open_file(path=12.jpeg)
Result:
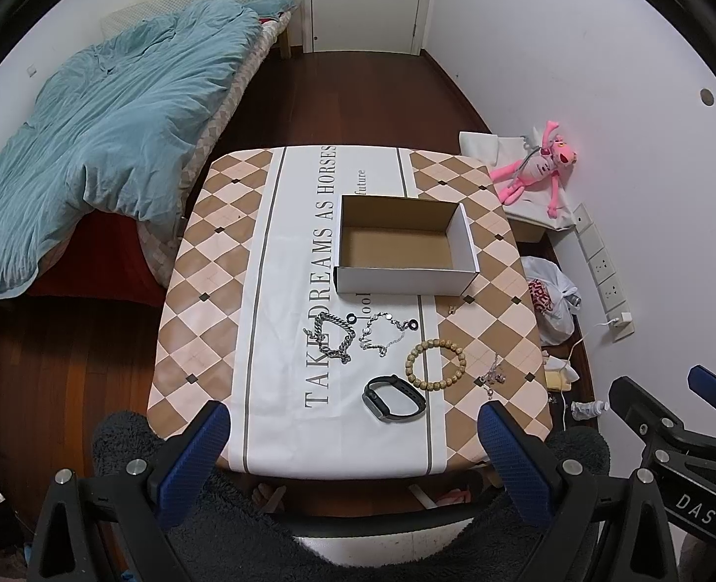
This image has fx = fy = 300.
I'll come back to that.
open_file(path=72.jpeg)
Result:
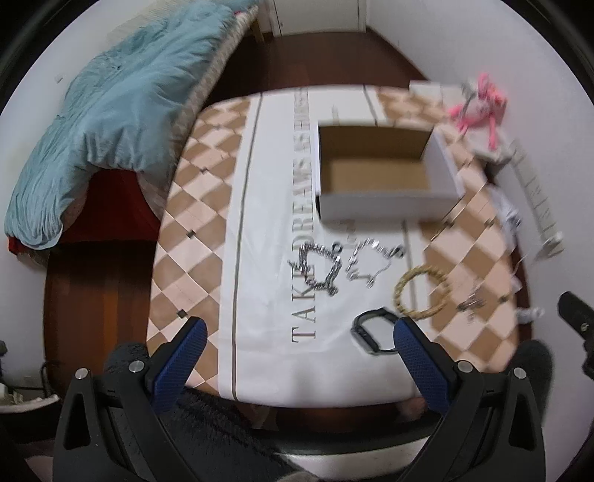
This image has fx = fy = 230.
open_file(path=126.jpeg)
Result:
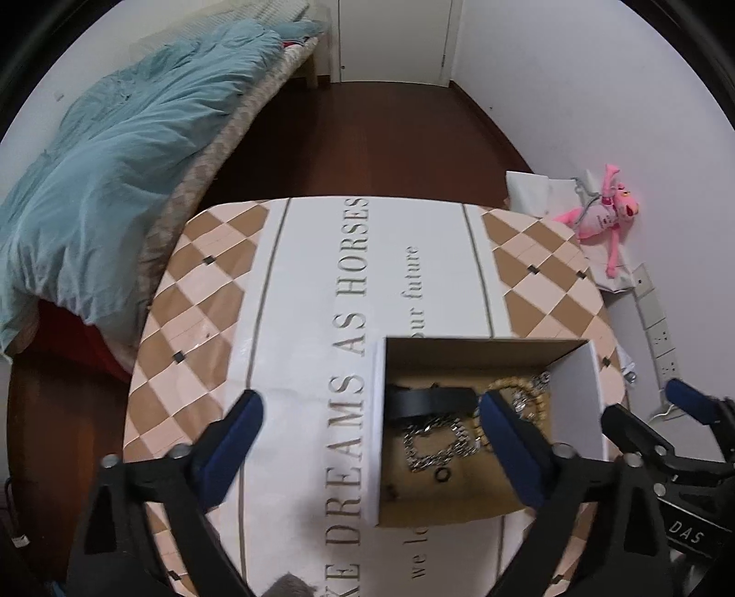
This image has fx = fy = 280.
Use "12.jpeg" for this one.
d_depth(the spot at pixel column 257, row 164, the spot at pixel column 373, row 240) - 77 millimetres
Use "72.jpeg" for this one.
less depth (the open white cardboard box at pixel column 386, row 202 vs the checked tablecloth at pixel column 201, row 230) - the open white cardboard box
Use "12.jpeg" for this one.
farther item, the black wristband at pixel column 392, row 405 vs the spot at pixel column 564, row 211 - the spot at pixel column 564, row 211
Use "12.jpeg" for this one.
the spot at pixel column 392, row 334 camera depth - 395 millimetres
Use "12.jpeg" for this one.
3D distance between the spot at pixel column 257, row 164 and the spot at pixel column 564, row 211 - 945 millimetres
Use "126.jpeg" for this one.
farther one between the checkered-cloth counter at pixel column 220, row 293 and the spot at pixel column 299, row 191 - the spot at pixel column 299, row 191
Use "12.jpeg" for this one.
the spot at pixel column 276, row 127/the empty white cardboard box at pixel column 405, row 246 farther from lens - the spot at pixel column 276, row 127
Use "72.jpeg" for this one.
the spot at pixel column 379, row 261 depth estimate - 278 millimetres
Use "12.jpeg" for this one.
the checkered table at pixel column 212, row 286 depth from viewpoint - 412 millimetres
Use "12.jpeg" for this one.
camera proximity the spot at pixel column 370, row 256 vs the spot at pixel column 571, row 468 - the spot at pixel column 571, row 468
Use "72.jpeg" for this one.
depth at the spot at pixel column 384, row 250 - 282 millimetres
